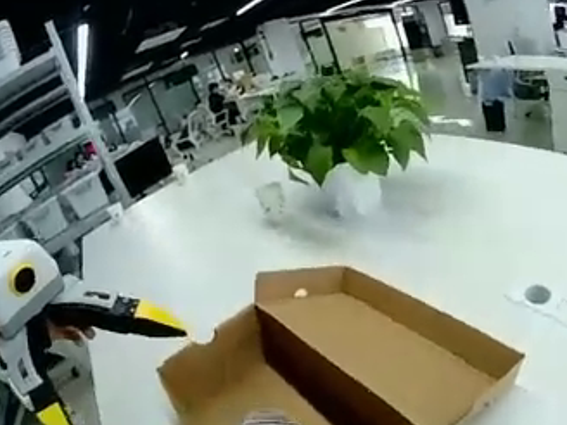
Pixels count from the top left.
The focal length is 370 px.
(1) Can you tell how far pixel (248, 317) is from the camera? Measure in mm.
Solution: 447
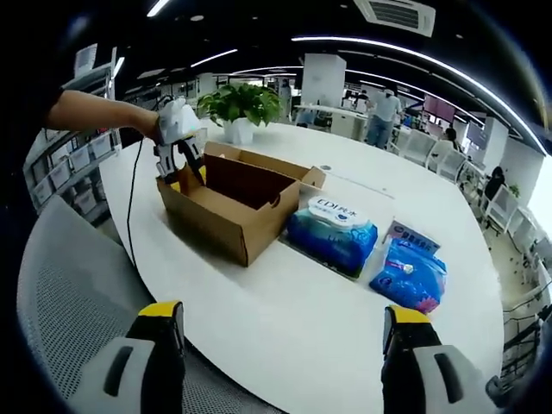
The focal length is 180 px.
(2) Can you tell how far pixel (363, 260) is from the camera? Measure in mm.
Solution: 255
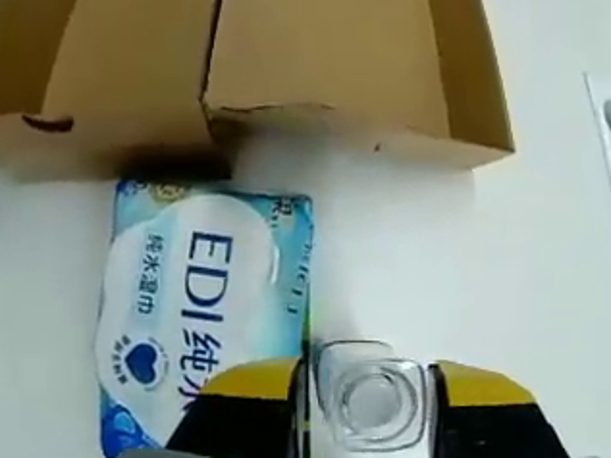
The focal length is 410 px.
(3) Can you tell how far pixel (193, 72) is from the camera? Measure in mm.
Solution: 245
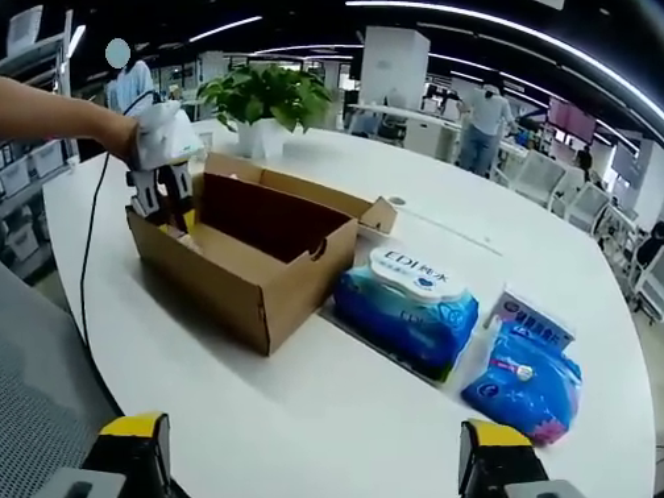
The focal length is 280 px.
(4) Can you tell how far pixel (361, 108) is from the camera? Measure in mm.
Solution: 3511
